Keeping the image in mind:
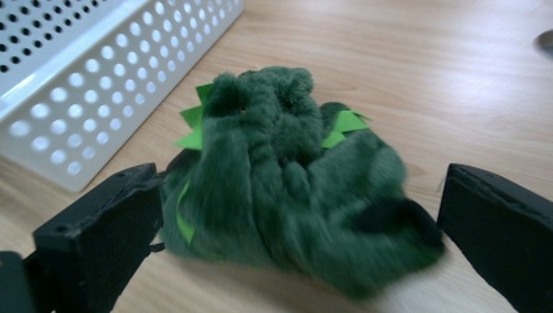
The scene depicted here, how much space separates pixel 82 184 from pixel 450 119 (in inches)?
11.24

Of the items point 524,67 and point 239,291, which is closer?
point 239,291

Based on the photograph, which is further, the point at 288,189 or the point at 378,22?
the point at 378,22

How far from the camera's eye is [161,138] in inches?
9.58

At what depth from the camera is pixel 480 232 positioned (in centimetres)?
7.4

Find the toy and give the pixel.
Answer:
(294,183)

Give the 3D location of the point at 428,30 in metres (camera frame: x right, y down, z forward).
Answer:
(0.147, -0.122, 0.270)

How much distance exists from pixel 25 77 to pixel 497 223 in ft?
1.391

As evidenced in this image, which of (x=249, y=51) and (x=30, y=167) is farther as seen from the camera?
(x=249, y=51)

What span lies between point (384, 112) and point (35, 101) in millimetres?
241

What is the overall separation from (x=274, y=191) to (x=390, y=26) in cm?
25.3

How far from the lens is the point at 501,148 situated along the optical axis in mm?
190

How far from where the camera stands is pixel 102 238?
0.201 ft

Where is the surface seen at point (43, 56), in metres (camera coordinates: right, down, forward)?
(-0.268, -0.116, 0.325)

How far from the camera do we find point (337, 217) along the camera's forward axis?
0.104 m

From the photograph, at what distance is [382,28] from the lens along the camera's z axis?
0.283 meters

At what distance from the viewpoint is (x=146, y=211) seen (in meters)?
0.077

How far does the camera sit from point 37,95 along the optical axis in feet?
0.581
